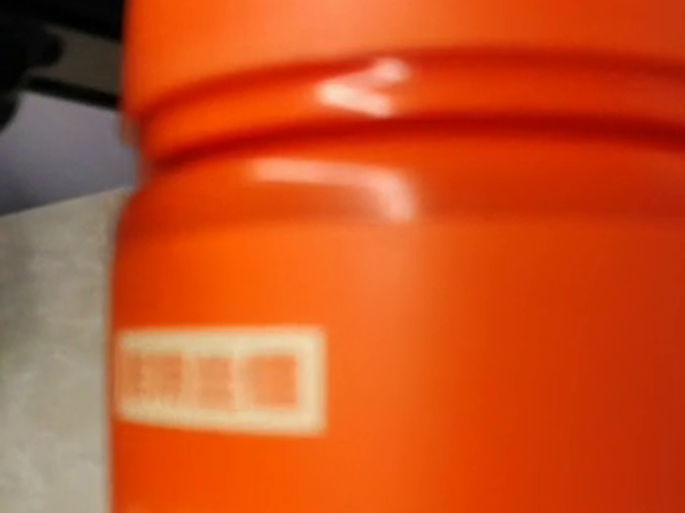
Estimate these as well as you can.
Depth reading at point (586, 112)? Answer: 0.050 metres
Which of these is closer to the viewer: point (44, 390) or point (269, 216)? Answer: Point (269, 216)
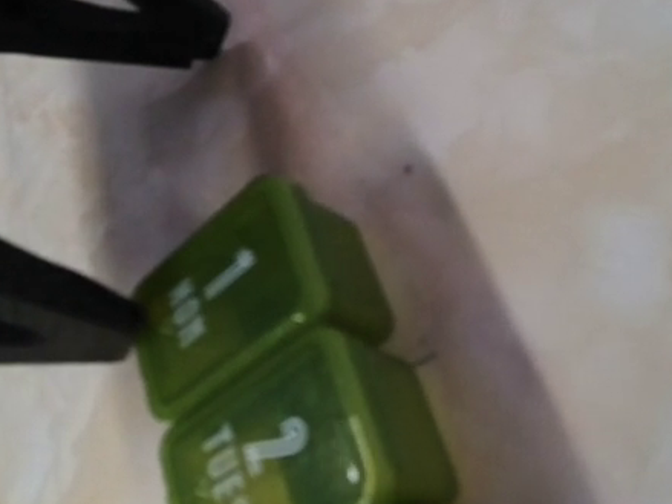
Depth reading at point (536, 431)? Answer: 0.114 metres
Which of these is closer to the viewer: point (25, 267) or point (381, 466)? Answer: Point (381, 466)
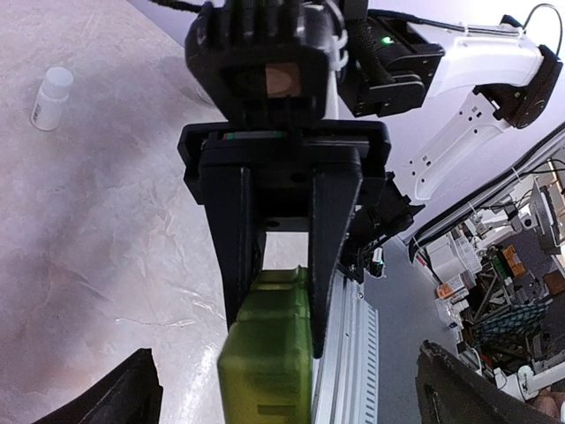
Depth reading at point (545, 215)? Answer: 0.574 metres
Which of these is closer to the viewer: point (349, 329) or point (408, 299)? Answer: Point (349, 329)
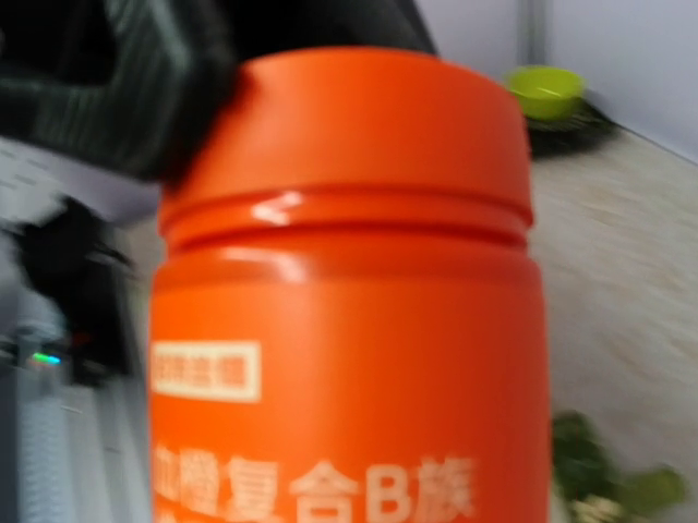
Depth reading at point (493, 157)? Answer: 0.059 metres
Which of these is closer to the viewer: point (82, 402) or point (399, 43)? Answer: Point (399, 43)
